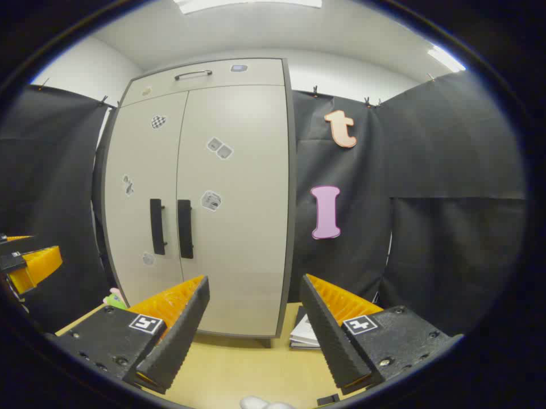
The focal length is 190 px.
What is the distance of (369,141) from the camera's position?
91.2cm

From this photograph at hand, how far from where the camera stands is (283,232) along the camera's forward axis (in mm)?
393

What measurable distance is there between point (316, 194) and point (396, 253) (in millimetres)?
652

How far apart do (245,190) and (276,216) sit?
0.092 m

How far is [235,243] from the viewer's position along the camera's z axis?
39.3cm

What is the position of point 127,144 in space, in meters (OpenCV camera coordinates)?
(-0.398, -0.197, 0.359)

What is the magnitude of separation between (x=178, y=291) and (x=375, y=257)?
112.4 centimetres

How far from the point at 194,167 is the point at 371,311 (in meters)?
0.416

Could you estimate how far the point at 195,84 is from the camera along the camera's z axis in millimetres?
358

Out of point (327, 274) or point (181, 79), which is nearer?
point (181, 79)

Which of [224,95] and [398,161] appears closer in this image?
[224,95]

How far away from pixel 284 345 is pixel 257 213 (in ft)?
1.801

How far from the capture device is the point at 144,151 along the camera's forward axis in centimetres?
36.5

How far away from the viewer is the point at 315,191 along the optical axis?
90.5 cm

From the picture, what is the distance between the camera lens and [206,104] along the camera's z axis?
0.365 metres

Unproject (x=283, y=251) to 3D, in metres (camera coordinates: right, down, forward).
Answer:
(0.025, 0.121, 0.397)

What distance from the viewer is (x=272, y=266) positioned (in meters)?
0.400

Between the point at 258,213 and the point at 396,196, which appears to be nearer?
the point at 258,213

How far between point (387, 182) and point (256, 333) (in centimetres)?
107.8

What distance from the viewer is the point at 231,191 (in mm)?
384

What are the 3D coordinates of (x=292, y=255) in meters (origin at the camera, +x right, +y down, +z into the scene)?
(0.045, 0.131, 0.397)
